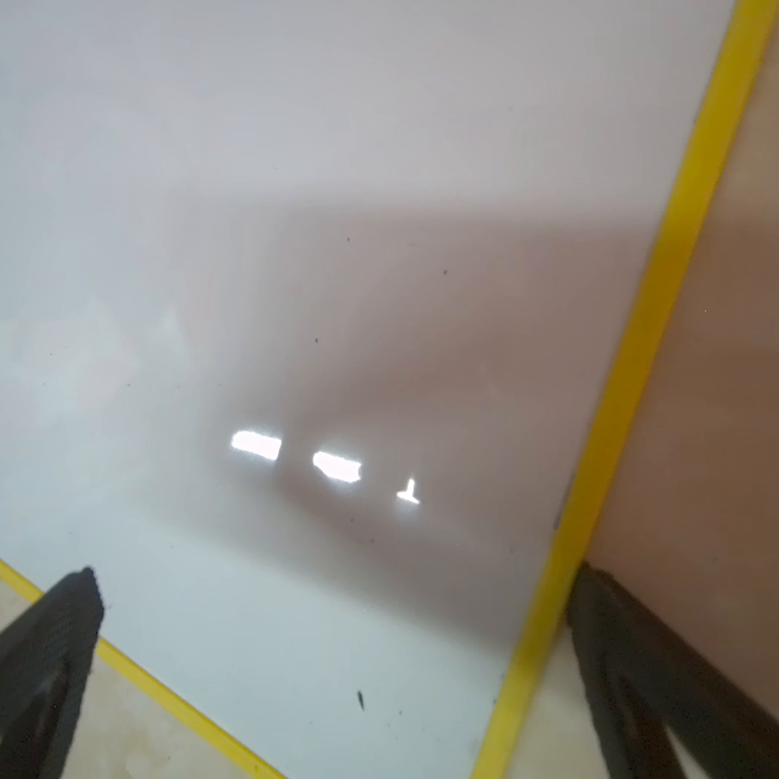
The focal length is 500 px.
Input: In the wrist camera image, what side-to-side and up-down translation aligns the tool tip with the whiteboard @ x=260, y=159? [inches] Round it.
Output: Approximately 1 in to the left and 3 in up.
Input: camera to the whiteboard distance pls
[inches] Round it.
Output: Approximately 5 in.
